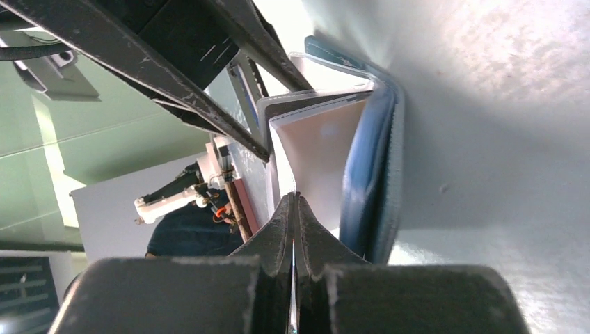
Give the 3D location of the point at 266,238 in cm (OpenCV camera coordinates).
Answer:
(-0.9, 2.1, 9.0)

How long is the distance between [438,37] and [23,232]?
10.300ft

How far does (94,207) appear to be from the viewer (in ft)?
6.36

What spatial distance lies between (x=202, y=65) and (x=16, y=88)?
4.765ft

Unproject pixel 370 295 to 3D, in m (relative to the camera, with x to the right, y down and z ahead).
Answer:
(0.007, 0.013, 0.031)

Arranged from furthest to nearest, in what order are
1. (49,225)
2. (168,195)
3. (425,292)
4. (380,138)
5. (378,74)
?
(49,225)
(168,195)
(378,74)
(380,138)
(425,292)

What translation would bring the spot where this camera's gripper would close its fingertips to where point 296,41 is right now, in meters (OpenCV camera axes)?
(0.000, -0.105, 0.061)

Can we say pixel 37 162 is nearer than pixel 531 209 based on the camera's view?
No

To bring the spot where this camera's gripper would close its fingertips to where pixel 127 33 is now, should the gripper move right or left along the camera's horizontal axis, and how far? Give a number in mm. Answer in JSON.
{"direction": "left", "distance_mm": 71}

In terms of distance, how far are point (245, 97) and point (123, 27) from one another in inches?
11.36

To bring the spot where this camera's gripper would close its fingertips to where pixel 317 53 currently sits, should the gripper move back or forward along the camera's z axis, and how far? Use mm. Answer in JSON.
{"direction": "forward", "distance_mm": 33}

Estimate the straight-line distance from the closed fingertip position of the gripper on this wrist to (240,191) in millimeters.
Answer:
608

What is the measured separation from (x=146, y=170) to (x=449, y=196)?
7.329 ft

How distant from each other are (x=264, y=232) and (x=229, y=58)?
13.4 cm

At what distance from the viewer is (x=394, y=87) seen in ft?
0.42

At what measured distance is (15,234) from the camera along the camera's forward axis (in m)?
2.29

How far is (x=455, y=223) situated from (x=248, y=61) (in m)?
0.29

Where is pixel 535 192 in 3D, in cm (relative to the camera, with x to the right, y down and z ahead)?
(7.2, 0.8, 8.9)

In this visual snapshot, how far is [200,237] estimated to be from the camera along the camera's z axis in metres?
1.09

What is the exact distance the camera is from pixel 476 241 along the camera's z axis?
0.12 metres

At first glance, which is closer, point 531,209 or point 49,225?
point 531,209

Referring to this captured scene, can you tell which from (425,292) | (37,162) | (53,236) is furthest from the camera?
(53,236)

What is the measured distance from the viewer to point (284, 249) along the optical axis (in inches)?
3.23

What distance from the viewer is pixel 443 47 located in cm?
10.3

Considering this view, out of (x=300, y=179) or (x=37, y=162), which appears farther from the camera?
(x=37, y=162)

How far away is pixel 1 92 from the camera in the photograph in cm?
115.7

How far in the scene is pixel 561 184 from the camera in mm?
82
